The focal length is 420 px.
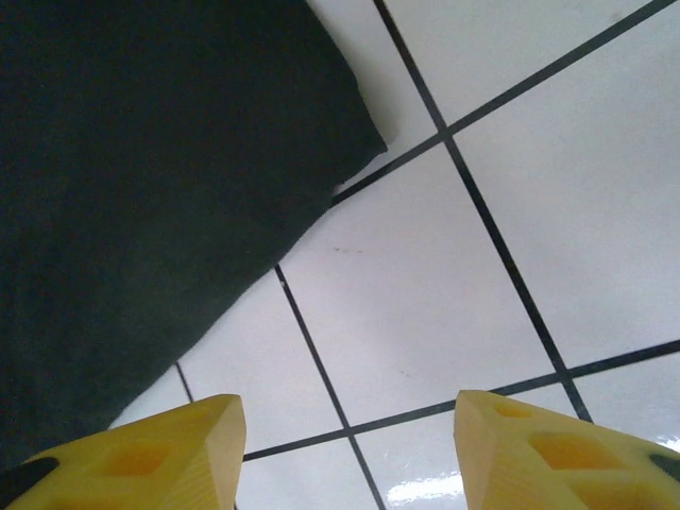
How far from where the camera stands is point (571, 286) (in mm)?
147

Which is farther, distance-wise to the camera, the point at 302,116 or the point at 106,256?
the point at 106,256

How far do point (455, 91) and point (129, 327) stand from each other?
0.224 metres

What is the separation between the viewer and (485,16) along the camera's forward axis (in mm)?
149

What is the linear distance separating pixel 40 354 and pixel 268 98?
257 mm

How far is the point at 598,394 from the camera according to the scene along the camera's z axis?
0.480 ft

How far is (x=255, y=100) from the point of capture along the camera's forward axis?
0.192 m

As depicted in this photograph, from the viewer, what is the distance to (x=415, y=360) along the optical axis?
0.584 ft

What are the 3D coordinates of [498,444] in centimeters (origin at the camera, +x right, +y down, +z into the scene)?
(2.6, 3.0, 6.8)

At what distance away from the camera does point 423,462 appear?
18.2 centimetres

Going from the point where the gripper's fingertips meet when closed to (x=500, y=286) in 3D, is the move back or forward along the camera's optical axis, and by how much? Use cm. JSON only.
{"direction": "forward", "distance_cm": 6.5}

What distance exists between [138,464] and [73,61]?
0.246m

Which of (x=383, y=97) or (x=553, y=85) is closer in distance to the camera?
(x=553, y=85)

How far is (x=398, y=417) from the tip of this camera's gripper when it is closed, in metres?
0.102

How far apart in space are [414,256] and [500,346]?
48 mm

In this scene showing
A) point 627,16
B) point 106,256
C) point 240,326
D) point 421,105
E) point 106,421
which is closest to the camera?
point 627,16

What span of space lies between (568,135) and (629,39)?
0.104 ft

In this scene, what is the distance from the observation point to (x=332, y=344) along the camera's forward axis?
198mm

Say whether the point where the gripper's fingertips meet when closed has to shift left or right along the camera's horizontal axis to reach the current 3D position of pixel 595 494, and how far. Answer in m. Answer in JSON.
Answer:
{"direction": "right", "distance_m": 0.032}

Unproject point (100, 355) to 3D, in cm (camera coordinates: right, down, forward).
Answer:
(-15.8, 6.3, 27.6)

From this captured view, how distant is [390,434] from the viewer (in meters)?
0.188

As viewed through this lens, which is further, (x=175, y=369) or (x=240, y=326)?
(x=175, y=369)

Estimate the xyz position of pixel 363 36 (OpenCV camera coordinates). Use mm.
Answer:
(10, -92, 171)

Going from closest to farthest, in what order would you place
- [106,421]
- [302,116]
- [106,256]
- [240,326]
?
[302,116], [240,326], [106,256], [106,421]

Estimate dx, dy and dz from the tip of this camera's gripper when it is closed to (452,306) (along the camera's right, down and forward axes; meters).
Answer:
(0.043, -0.016, 0.075)

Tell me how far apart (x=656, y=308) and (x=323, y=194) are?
0.128m

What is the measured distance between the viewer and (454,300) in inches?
6.58
